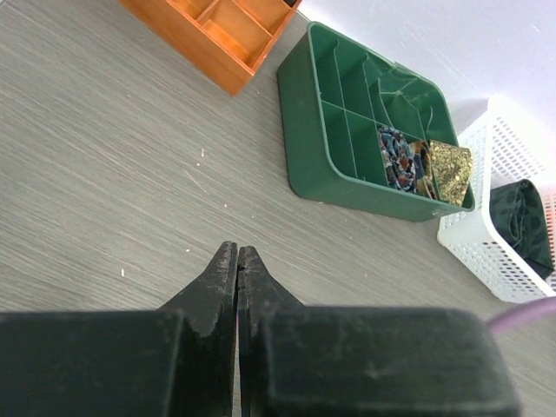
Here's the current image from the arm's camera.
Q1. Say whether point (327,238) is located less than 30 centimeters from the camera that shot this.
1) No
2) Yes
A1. 1

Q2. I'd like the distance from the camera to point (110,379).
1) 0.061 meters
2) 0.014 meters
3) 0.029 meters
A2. 3

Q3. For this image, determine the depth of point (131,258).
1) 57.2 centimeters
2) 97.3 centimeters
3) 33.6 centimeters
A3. 3

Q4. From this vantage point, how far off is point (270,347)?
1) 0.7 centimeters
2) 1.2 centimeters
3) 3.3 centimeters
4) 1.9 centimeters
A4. 3

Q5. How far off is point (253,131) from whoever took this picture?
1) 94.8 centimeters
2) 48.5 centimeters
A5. 2

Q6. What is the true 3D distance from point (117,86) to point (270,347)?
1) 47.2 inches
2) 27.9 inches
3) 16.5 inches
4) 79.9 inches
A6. 3

